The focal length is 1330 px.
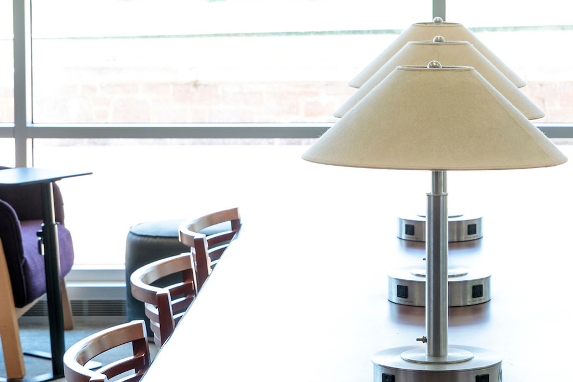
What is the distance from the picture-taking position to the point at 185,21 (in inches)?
254

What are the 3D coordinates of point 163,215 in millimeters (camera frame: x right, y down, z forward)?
(-588, 118, 6553)

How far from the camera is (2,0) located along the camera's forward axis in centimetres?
649

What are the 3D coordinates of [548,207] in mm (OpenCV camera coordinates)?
(935, 61, 4684)

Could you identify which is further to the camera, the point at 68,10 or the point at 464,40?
the point at 68,10

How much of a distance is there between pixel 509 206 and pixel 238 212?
1.24 metres

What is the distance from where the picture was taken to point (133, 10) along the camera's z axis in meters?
6.48

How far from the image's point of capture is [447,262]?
268 cm

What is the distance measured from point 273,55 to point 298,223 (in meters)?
2.15

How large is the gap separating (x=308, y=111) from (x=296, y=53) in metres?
0.29

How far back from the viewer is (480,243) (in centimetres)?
396

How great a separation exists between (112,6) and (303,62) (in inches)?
37.3

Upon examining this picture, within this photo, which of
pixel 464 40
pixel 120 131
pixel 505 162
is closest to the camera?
pixel 505 162

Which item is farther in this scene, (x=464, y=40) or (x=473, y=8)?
(x=473, y=8)

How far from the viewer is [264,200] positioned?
6.42m

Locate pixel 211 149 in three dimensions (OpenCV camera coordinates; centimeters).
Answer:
(-36, -20, 656)

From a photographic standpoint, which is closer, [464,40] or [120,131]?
[464,40]

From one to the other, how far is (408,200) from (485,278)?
62.4 inches

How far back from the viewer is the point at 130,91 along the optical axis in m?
6.53

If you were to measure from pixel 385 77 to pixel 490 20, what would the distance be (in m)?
4.10

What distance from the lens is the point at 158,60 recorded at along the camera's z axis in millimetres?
6507

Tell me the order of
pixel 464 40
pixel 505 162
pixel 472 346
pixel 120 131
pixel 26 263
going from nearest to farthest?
pixel 505 162 → pixel 472 346 → pixel 464 40 → pixel 26 263 → pixel 120 131

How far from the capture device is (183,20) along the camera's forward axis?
6461 millimetres
